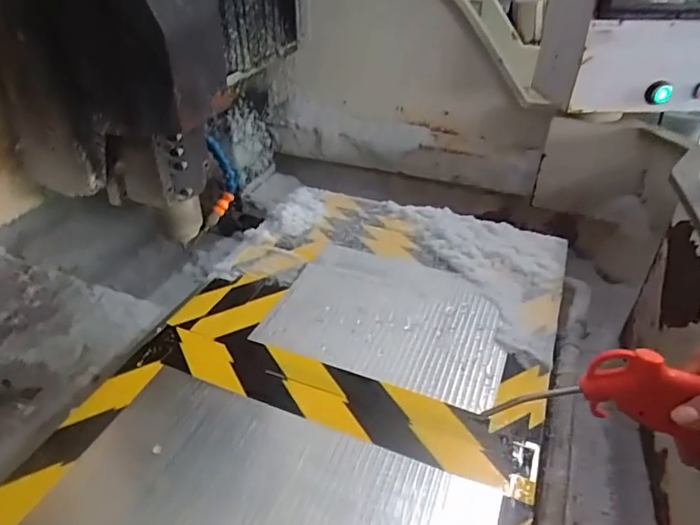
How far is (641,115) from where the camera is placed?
2.922 feet

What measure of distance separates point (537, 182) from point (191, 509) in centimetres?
82.3

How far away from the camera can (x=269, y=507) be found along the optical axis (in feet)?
1.589

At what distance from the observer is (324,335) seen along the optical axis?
67.2 centimetres

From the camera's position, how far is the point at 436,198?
1.253 metres

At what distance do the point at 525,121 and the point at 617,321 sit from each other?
0.422 meters

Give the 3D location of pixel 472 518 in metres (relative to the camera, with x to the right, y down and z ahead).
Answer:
(0.115, 0.241, 0.483)

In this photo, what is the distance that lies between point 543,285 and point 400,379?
284mm

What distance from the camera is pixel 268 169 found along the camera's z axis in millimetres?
1164

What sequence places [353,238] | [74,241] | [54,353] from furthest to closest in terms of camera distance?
[74,241], [353,238], [54,353]

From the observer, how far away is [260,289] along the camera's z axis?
29.46 inches

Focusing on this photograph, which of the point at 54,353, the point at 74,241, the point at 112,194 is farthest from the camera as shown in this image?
the point at 74,241

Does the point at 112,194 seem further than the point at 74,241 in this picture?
No

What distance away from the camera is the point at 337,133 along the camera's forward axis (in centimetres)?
116.4

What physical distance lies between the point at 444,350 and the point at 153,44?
0.480 m

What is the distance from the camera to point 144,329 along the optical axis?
0.746 meters

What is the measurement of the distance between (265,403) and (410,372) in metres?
0.179

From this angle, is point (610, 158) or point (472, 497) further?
point (610, 158)

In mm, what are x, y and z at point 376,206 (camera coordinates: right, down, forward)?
(47, -102, 931)

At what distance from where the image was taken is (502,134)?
1057 millimetres

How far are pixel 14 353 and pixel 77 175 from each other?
331mm

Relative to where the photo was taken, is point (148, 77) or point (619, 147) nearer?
point (148, 77)

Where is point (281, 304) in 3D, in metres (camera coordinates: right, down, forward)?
(-0.098, 0.060, 0.714)
